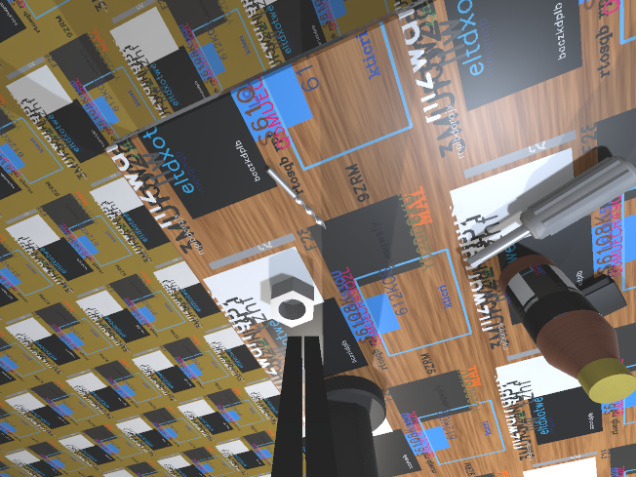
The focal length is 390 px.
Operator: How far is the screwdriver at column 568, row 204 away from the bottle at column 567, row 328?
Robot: Around 0.091 m.
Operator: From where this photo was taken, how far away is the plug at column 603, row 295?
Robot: Estimated at 0.366 m.
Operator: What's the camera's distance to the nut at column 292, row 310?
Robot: It's roughly 0.369 m from the lens.
